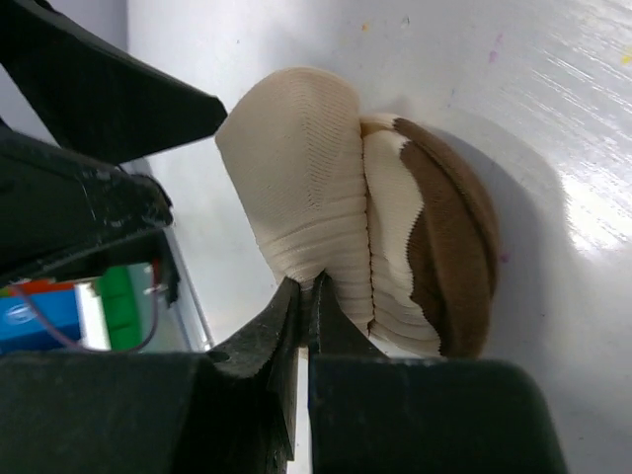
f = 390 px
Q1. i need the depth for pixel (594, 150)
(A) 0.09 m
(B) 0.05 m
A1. A

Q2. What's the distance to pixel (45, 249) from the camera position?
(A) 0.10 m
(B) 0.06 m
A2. A

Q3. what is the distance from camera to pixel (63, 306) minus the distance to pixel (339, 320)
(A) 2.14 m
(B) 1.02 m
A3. A

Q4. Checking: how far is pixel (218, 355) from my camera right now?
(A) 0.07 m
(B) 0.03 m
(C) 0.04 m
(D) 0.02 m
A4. A

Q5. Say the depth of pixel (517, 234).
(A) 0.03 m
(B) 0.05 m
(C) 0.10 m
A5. C

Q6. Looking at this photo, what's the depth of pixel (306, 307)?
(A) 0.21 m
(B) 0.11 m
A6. B

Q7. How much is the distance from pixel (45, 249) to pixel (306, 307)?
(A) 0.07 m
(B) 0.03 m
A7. A

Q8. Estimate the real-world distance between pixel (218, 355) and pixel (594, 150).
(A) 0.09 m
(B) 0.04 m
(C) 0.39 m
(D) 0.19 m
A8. A

